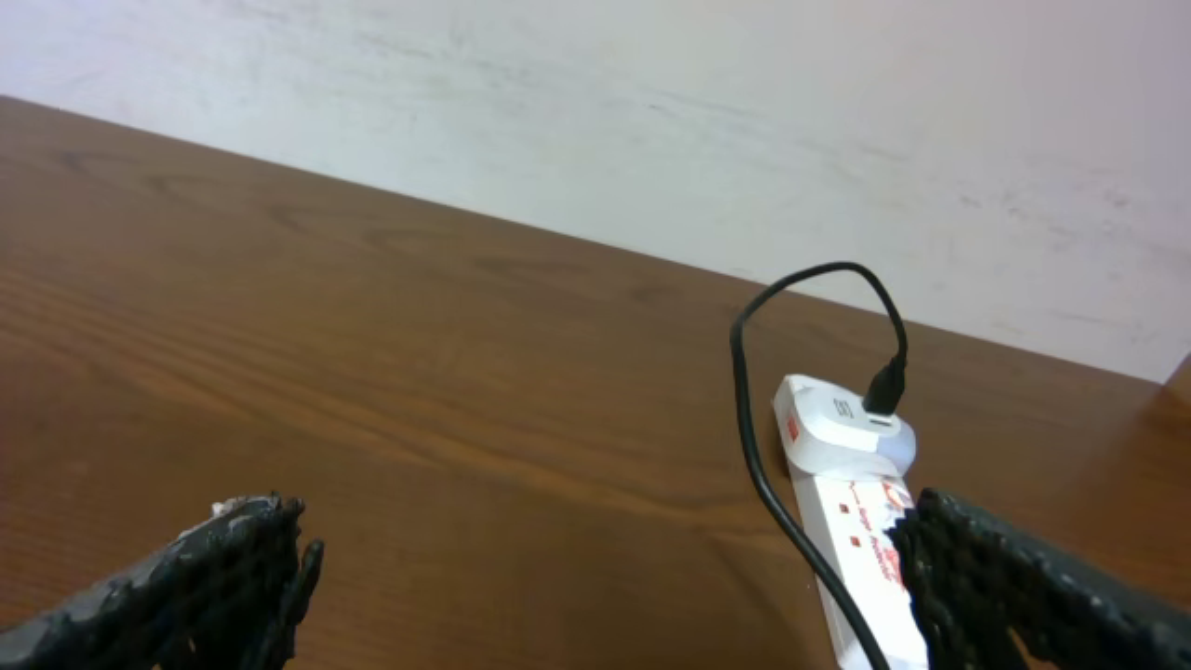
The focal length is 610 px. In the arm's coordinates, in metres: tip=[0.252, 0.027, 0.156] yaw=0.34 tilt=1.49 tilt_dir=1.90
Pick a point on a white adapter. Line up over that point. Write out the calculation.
White adapter: pixel (849, 447)
Where the gripper would land: below the picture
Gap right in the picture: about 0.160 m
Gap up in the picture: about 0.189 m
Picture right, in the arm's axes = (cos(yaw), sin(yaw)) = (cos(0.34), sin(0.34)) = (0.943, 0.333)
Picture up, in the arm's axes = (-sin(yaw), cos(yaw)) = (-0.333, 0.943)
Move = gap right * picture right + gap up * picture up = 0.160 * (0.943, 0.333) + 0.189 * (-0.333, 0.943) = (0.088, 0.232) m
New position = tip + move = (0.252, 0.027) + (0.088, 0.232) = (0.340, 0.259) m
Length of the move = sqrt(0.088^2 + 0.232^2) = 0.248 m
Lined up to begin with (within 0.02 m)? 0.248 >= 0.02, so no
